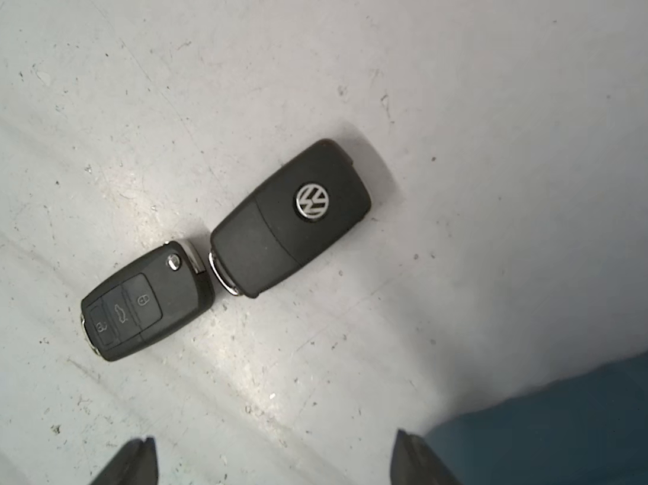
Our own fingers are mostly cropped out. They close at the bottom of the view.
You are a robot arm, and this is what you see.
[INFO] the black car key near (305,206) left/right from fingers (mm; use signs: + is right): +13
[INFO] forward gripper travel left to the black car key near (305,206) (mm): 73
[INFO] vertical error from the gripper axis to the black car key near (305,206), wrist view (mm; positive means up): +31
